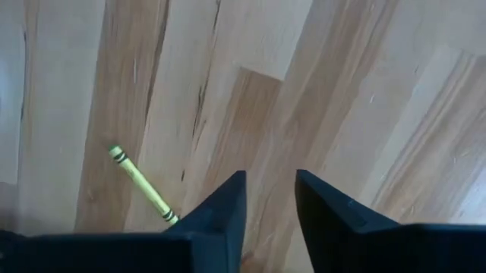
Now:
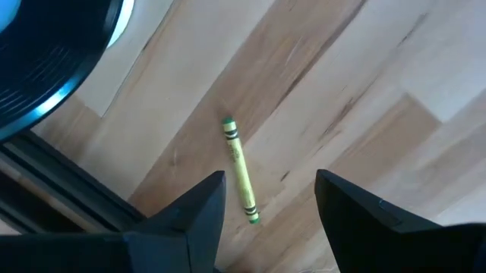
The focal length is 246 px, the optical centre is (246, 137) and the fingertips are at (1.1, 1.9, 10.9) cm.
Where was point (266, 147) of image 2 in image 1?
[155, 156]
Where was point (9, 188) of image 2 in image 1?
out of view
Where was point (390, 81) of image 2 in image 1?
[223, 61]
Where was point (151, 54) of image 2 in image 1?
[30, 118]
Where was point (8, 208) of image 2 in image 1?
out of view
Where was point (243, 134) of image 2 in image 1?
[132, 153]
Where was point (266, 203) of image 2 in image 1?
[181, 205]
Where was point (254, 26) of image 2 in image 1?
[96, 63]
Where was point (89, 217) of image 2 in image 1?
out of view
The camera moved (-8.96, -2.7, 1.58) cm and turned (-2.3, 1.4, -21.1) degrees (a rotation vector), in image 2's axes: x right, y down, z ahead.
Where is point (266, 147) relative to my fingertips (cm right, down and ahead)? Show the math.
In image 1: (155, 156)
Lens distortion: small
Corrected for the turn = (155, 156) rotated by (2.3, -1.4, 21.1) degrees = (149, 111)
Shift in x = 149 - 266 = -117 px
Pixels from centre = 149 - 246 = -97 px
Depth = (focal length · move right - pixels from centre · move ahead) / shift = (246 · (-8.96) - (-97) · 1.58) / (-117) = (-2204.16 - (-153.26)) / (-117) = -2050.9 / (-117) = 17.5 cm
Right of the camera = (x - centre x) · depth / focal length = (266 - 246) · 17.5 / 246 = 1.4 cm
Down from the camera = (y - centre y) · depth / focal length = (147 - 137) · 17.5 / 246 = 0.7 cm
Offset = (right, down, depth) - fingertips = (1.4, 0.7, 17.5) - (1.1, 1.9, 10.9) = (0.3, -1.2, 6.6) cm
Would closing now pinch that exact spot? no
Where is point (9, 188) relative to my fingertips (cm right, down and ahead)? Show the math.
In image 1: out of view, so can't triangulate
Estimated depth ≈ 20.8 cm
Right of the camera ≈ -20.3 cm
Down from the camera ≈ 4.3 cm
Offset = (right, down, depth) - fingertips = (-20.3, 4.3, 20.8) - (1.1, 1.9, 10.9) = (-21.4, 2.4, 9.9) cm
Would closing now pinch that exact spot? no
